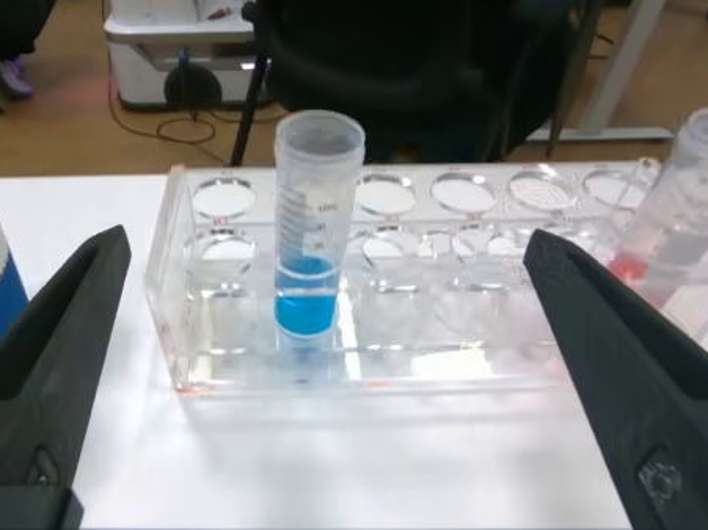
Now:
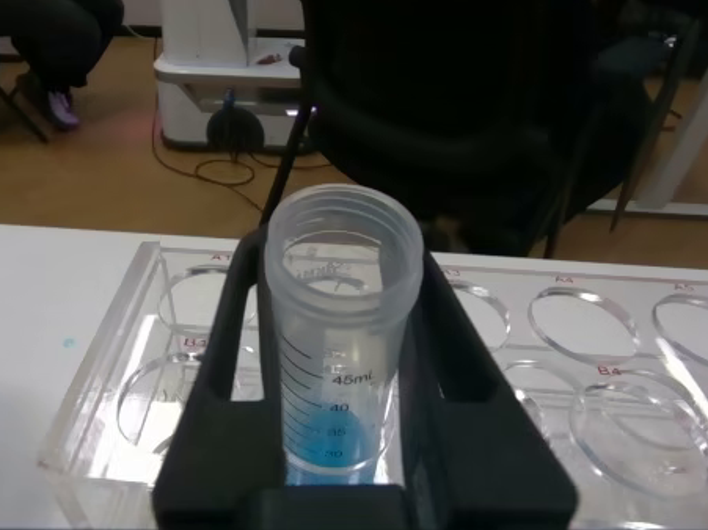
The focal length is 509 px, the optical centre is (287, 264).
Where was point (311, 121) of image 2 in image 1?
[267, 73]
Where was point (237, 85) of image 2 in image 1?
[190, 42]
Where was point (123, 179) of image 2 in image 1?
[86, 145]
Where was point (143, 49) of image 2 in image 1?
[89, 9]
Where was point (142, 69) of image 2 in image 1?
[90, 31]
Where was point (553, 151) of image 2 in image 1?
[488, 86]
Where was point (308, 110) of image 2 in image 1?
[264, 63]
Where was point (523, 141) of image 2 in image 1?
[461, 79]
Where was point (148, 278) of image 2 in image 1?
[181, 186]
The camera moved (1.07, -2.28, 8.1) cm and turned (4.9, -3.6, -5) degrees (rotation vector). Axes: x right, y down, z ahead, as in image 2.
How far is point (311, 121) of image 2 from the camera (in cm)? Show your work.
Match in image 1: (267, 73)
Lens distortion: small
With the camera's turn undone = (267, 73) rotated by (-4.9, 3.6, 5) degrees = (313, 122)
Parallax in x = 313 - 311 = 2 px, too small to triangulate
Depth by eye ~ 100.7 cm
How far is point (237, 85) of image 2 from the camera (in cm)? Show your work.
Match in image 1: (190, 42)
Lens distortion: small
With the camera's turn undone = (190, 42) rotated by (-4.9, 3.6, 5) degrees = (242, 88)
Parallax in x = 242 - 237 = 5 px, too small to triangulate
Depth by eye ~ 169.6 cm
